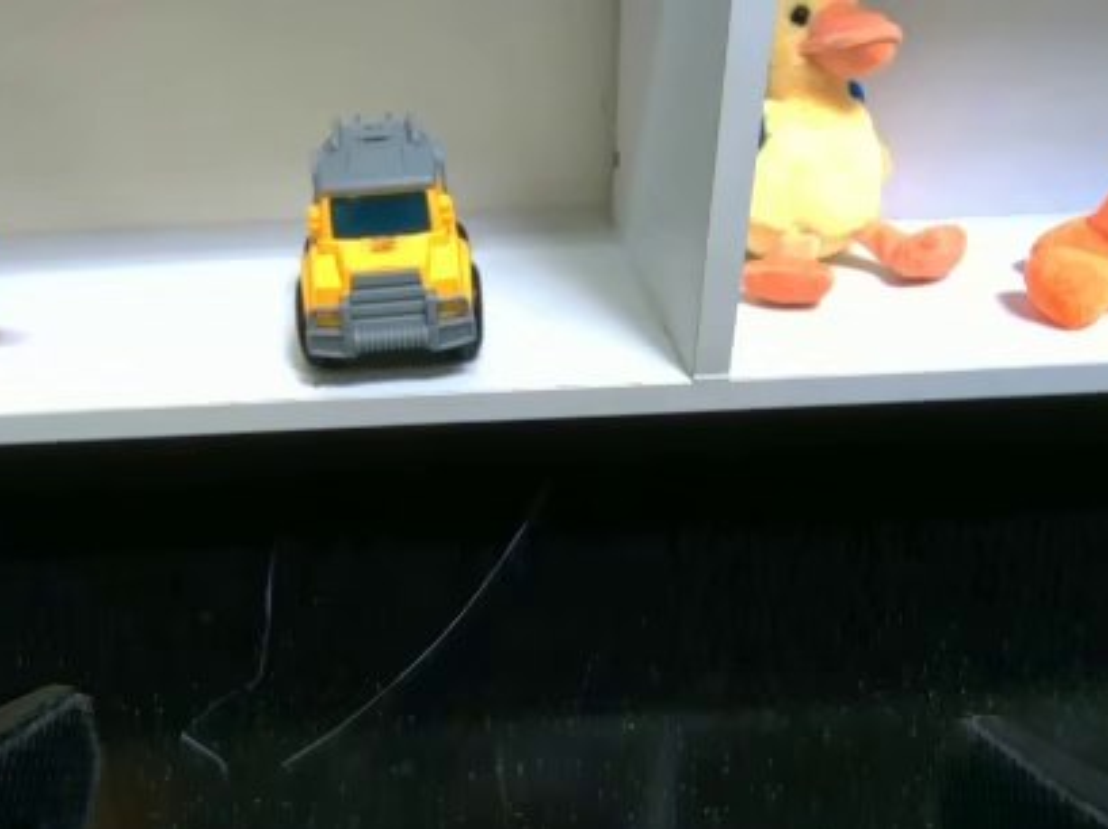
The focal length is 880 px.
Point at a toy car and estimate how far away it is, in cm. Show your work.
Position in the image: (391, 296)
Opposite edges: (306, 243), (466, 236)
Apparent size = sqrt((466 - 306)^2 + (243 - 236)^2) = 160 px
True size: about 5.2 cm
Depth = focal length * true size / apparent size = 880 * 5.2 / 160 = 28.6 cm
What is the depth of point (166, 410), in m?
0.291
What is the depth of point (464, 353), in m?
0.301
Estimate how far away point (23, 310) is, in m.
0.365
